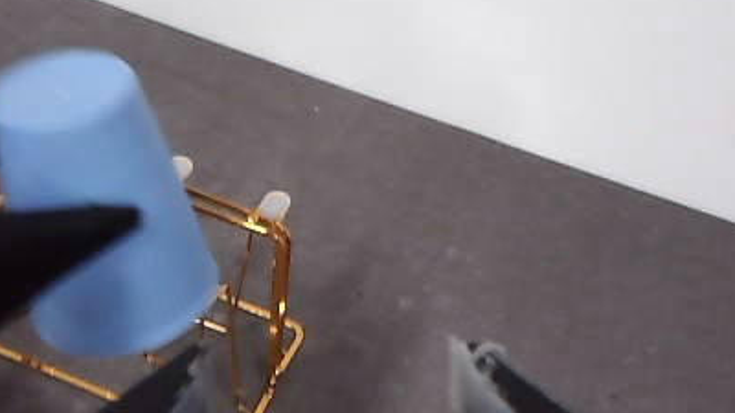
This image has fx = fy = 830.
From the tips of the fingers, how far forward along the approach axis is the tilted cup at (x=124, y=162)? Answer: 202 mm.
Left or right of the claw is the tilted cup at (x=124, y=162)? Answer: Left.
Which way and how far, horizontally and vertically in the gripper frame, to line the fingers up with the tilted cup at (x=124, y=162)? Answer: Left: 90 mm; down: 32 mm.
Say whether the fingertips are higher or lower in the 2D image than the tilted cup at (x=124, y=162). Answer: Lower.
